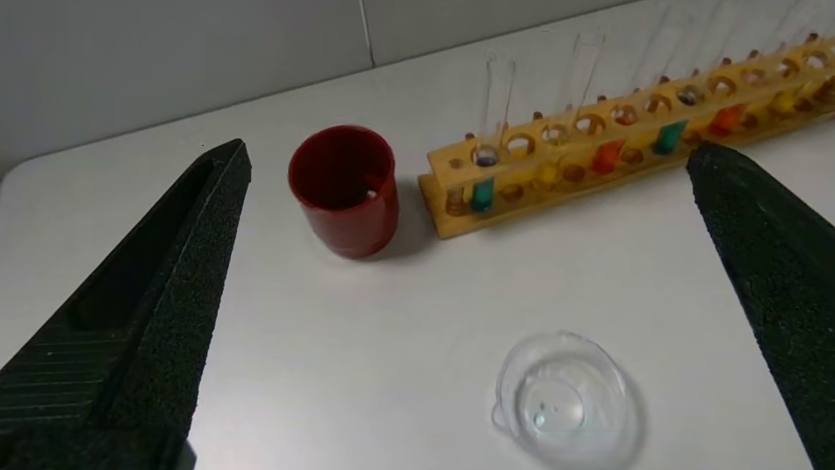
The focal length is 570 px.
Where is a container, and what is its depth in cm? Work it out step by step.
Position in the image: (565, 401)
Endpoints: (537, 457), (605, 351)
Apparent size = sqrt((605 - 537)^2 + (457 - 351)^2) = 126 px
True size: about 9.4 cm
Distance = focal length * true size / apparent size = 570 * 9.4 / 126 = 42.5 cm
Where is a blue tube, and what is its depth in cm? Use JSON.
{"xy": [484, 194], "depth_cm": 48.0}
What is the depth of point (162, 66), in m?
0.541
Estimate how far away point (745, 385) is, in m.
0.419
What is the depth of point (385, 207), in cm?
45.0
